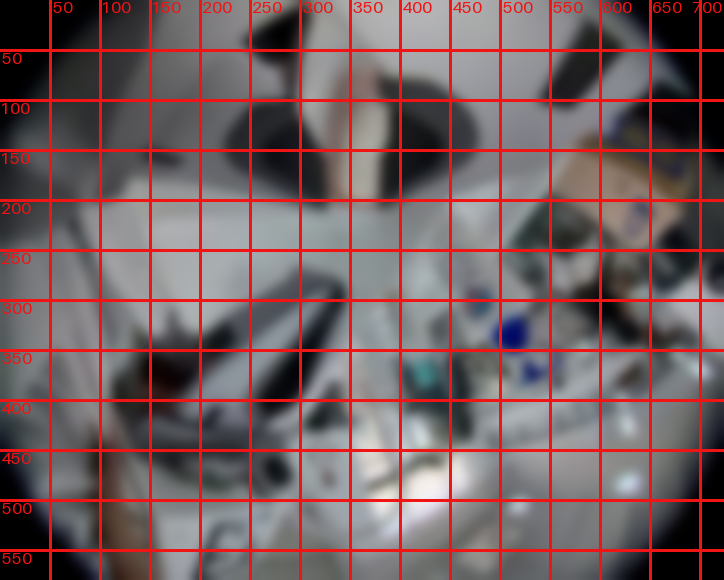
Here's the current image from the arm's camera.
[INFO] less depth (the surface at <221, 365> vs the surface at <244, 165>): surface at <244, 165>
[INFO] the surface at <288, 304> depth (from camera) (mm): 97
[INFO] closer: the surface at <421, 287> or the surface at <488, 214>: surface at <488, 214>
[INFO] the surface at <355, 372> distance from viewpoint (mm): 436
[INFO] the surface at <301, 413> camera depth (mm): 123
